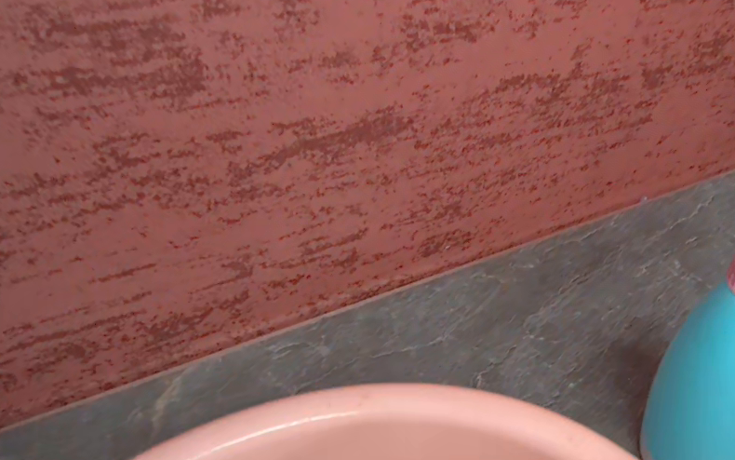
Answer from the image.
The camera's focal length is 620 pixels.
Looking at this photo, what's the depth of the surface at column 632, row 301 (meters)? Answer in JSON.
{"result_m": 0.473}
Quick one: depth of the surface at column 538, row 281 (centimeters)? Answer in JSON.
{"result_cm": 50.6}
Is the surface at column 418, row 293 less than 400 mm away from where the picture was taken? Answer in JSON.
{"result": false}
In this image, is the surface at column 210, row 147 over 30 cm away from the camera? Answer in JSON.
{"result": true}
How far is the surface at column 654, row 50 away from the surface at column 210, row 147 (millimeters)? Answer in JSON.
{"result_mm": 369}
